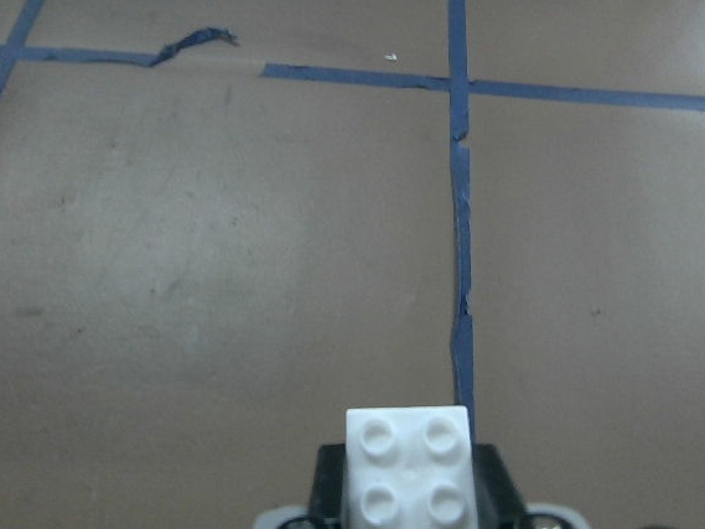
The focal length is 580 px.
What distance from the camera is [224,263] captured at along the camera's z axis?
10.04 inches

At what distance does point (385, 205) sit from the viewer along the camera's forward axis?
271mm

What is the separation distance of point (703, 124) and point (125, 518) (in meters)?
0.324

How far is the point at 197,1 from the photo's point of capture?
0.335 m

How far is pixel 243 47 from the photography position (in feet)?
1.043

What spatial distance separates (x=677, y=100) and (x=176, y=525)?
0.313 metres

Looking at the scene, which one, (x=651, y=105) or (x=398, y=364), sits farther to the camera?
(x=651, y=105)

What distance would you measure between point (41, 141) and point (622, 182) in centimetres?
28.4

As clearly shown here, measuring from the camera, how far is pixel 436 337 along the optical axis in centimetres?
24.0

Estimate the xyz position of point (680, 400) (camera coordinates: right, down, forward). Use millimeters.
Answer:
(133, 55, 228)

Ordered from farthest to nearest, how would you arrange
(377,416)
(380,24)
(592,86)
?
1. (380,24)
2. (592,86)
3. (377,416)

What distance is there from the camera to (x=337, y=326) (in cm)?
24.2

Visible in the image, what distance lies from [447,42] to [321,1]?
78 mm

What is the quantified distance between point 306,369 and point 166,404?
56mm

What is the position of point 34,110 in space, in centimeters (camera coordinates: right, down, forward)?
(-16.0, -7.7, 29.4)

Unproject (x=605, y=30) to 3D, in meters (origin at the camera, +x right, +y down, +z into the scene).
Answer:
(0.145, -0.134, 0.329)

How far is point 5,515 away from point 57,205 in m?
0.133

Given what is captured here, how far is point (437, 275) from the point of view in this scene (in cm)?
25.3

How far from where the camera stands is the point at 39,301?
0.245 metres

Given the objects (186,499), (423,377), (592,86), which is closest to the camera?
(186,499)

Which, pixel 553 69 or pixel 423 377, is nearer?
pixel 423 377

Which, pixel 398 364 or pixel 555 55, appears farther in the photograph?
pixel 555 55

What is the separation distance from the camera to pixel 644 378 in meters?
0.232
